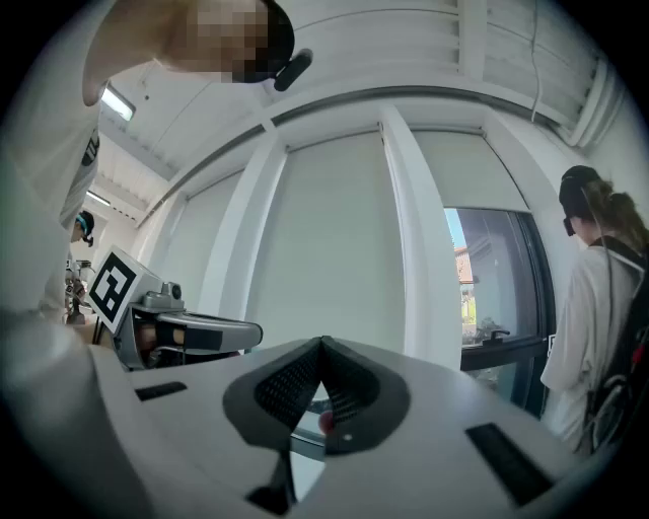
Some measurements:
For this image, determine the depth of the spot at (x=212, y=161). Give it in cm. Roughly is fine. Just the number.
119
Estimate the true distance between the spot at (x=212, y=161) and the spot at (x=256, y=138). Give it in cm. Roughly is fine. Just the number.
59
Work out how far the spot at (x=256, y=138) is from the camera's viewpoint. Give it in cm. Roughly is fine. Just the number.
101
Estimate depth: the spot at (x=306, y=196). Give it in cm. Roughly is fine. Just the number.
82
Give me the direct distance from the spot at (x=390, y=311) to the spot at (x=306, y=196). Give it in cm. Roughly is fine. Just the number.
71
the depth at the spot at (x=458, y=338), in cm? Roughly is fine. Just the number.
28
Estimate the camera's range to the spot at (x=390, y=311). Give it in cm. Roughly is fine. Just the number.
53
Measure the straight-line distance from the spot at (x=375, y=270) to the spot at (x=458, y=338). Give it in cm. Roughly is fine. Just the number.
37
